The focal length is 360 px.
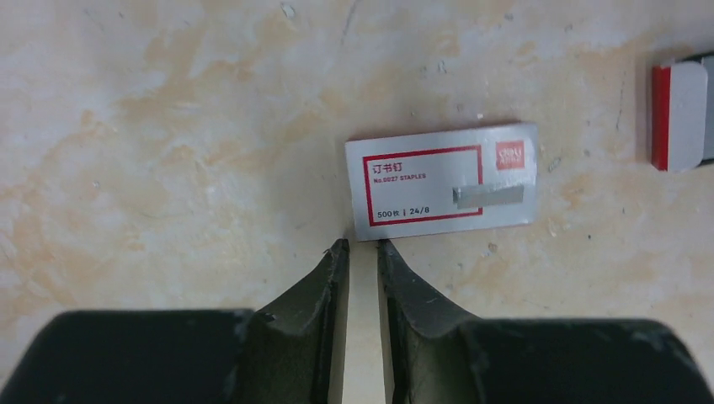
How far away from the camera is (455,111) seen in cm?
13.7

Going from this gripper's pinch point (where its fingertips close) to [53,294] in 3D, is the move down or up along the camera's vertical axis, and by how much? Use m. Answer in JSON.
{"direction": "down", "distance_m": 0.022}

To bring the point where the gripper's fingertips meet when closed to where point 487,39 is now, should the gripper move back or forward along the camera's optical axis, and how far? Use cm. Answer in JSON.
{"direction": "back", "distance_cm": 1.9}

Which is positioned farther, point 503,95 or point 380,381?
point 380,381

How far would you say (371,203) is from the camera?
0.460ft

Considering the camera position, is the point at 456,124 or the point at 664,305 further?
the point at 664,305

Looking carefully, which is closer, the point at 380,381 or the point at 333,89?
the point at 333,89

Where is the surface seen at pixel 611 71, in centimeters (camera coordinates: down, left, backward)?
(-4.8, -9.2, -13.2)

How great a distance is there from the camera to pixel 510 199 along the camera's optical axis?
0.14 m

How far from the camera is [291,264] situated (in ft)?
0.51

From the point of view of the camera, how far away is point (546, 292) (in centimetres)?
15.9

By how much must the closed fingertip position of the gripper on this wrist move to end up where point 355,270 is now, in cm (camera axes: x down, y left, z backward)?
(0.9, 0.3, -0.4)

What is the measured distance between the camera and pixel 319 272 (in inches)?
4.19

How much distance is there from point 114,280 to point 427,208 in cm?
13.9

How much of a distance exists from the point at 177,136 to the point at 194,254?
5.0cm

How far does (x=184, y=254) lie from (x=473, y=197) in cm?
12.1

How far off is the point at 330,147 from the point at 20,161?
0.12 m

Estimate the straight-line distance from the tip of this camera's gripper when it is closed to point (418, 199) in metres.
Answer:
0.03

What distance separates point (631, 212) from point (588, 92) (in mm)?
54

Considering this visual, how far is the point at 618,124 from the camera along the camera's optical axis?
0.453ft

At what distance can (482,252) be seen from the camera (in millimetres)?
154

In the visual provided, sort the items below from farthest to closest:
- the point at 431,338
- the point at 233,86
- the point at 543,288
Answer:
the point at 543,288, the point at 233,86, the point at 431,338

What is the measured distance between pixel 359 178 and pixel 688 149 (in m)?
0.12

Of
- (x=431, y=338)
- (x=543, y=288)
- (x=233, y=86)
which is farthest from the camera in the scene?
(x=543, y=288)

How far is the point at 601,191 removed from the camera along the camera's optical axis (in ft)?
0.48

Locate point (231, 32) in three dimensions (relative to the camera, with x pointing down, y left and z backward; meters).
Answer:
(-0.061, 0.047, -0.129)

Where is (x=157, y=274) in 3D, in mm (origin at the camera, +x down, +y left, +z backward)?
(32, 90, -157)
